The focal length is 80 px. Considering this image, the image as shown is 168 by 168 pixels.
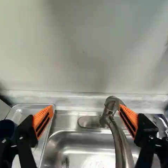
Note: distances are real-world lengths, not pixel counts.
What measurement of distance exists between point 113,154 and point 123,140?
410mm

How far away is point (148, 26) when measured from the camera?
0.213m

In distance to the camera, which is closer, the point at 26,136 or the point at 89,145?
the point at 26,136

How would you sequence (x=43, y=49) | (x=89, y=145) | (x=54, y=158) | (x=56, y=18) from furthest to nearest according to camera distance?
(x=89, y=145)
(x=54, y=158)
(x=43, y=49)
(x=56, y=18)

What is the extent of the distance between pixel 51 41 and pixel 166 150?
0.321 m

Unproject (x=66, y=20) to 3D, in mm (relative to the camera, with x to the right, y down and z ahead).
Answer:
(-43, -159, 214)

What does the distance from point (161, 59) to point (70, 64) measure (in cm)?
30.7

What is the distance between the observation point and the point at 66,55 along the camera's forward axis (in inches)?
11.08

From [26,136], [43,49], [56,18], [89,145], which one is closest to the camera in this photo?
[26,136]

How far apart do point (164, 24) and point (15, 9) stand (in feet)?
1.210

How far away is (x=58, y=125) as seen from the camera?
1.313 feet

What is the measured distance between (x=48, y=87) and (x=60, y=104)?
0.352ft

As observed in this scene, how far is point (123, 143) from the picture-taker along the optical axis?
6.94 inches

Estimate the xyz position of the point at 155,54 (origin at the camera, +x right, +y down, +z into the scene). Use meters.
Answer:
(0.225, -0.094, 0.261)

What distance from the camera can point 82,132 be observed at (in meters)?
0.383

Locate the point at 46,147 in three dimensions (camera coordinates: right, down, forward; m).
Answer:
(-0.155, 0.264, 0.337)

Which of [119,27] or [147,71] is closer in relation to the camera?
[119,27]

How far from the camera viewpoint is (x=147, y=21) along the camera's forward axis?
8.06 inches

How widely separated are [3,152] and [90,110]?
391mm

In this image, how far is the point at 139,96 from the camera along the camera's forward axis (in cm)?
39.6

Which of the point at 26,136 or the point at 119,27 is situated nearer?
the point at 26,136

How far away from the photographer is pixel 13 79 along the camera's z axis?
14.89 inches
